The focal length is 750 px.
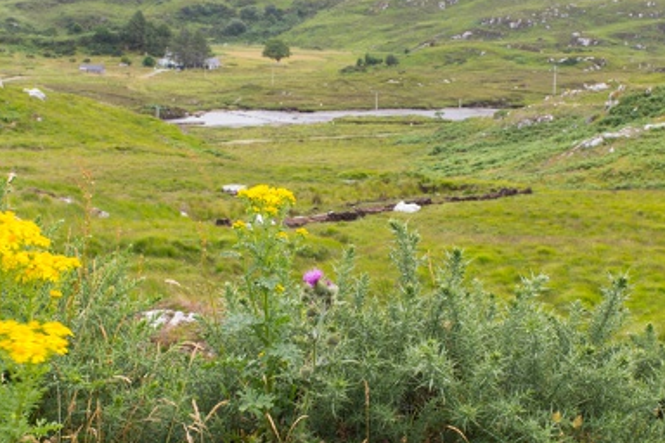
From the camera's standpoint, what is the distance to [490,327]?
5.49 metres

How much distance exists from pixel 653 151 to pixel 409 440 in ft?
133

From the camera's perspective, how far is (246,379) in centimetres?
482

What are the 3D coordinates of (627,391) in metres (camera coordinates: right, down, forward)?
(2.08, 1.20, 5.33)

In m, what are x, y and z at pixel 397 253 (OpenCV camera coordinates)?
(0.50, 0.25, 5.88)

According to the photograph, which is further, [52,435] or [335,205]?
[335,205]

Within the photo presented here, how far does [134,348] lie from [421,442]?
2155 mm

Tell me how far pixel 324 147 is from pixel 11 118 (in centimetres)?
2928

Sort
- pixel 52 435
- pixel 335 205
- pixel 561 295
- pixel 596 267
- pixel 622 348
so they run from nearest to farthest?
pixel 52 435, pixel 622 348, pixel 561 295, pixel 596 267, pixel 335 205

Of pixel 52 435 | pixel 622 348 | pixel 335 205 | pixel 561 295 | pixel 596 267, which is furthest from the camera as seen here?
pixel 335 205

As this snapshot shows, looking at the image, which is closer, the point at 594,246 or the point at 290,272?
the point at 290,272

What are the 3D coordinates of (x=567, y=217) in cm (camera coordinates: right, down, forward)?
(861, -15, 2782)

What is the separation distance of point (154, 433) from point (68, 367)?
0.69 m

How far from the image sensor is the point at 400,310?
531 cm

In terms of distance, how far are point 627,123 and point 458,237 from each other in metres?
33.0

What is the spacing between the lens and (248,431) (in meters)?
4.79

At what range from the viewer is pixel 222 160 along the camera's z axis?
44.1 meters

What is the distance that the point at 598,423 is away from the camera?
4.94 m

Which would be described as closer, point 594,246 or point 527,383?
point 527,383

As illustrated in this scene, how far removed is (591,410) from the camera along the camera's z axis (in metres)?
5.25

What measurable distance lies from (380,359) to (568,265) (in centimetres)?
1628

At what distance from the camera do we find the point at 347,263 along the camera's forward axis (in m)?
5.68

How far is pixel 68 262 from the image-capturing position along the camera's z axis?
2.91 metres
